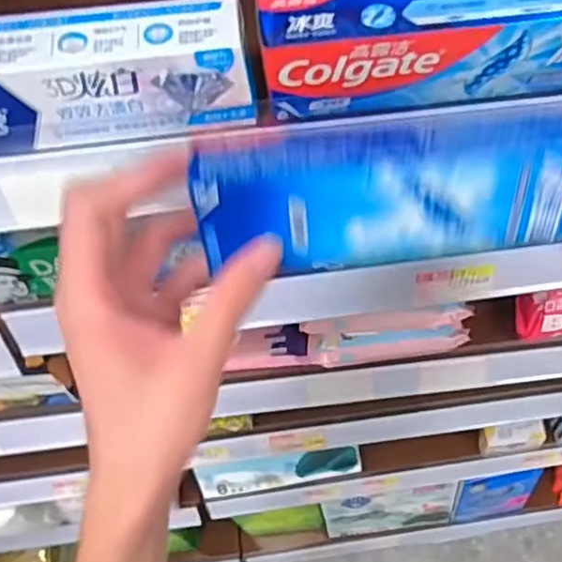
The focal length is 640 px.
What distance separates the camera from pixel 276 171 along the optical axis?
0.274m

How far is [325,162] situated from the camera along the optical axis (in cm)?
27.6

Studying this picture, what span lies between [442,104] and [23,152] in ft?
0.766

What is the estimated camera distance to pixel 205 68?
35.9 cm

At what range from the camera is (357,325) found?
64.1 centimetres

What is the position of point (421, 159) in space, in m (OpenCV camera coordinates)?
(0.060, -0.048, 0.272)

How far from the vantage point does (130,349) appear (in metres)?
0.280

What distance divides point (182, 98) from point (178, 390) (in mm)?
168

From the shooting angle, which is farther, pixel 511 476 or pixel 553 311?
pixel 511 476

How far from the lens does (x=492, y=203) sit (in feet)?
0.930

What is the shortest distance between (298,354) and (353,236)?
367 millimetres

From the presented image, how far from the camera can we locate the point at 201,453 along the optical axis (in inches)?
31.32

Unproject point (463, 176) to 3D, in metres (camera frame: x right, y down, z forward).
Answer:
(0.079, -0.042, 0.276)

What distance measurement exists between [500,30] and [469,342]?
13.89 inches

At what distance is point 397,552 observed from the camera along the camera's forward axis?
132.4cm

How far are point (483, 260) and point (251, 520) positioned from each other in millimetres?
887

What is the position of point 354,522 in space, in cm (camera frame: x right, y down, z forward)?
(14.5, 47.5, 118.2)

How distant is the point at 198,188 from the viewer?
27.3 centimetres

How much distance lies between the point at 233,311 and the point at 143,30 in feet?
0.527
